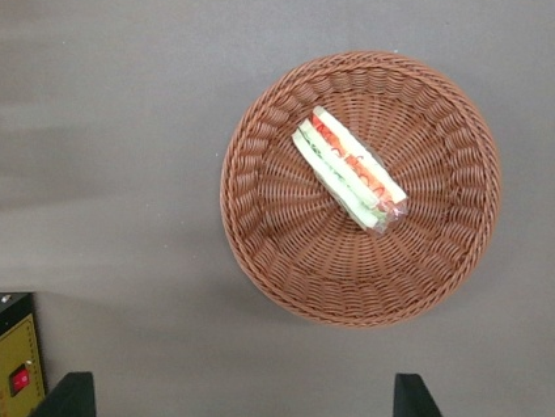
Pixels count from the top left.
The z-distance from the camera to the point at (5, 7) is 56 centimeters.
The camera sees the point at (50, 43) at a depth of 57 centimeters.
The direct distance between the point at (5, 7) and the point at (50, 43) works out to 6 centimeters.
